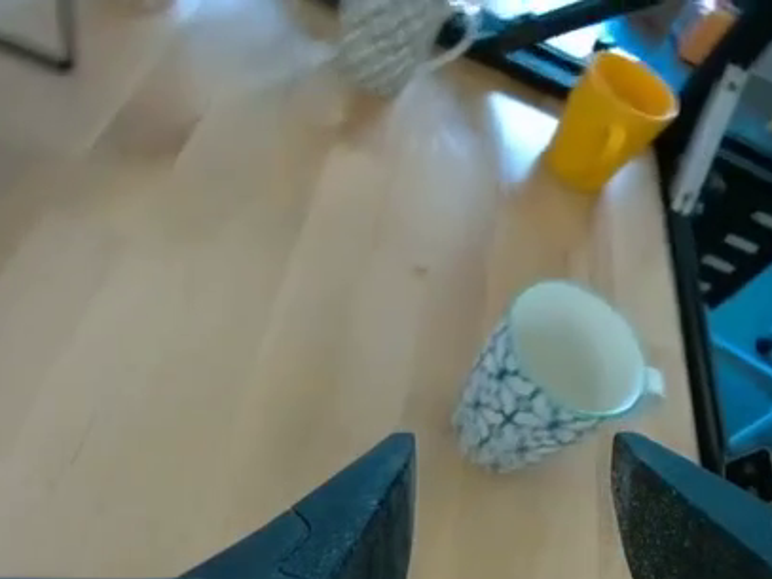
Suppose the image is mirrored so that its left and right trade places. Is the yellow-patterned mug at (621, 111) then on the right or left side?
Answer: left
Which direction, right or left, would a camera pan that heads away from the yellow-patterned mug at (621, 111)?
Answer: left
Which side of the frame should the arm head for if it wants to avoid the blue-patterned cream mug at (545, 348): left or right?
Answer: left
To drag the blue-patterned cream mug at (545, 348) toward the middle of the image, which side of it do you hold, right or left?
Answer: left
Suppose a laser rangefinder on the camera measures both. Which reflection returns later, the blue-patterned cream mug at (545, 348) or the handle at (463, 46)?
Answer: the handle
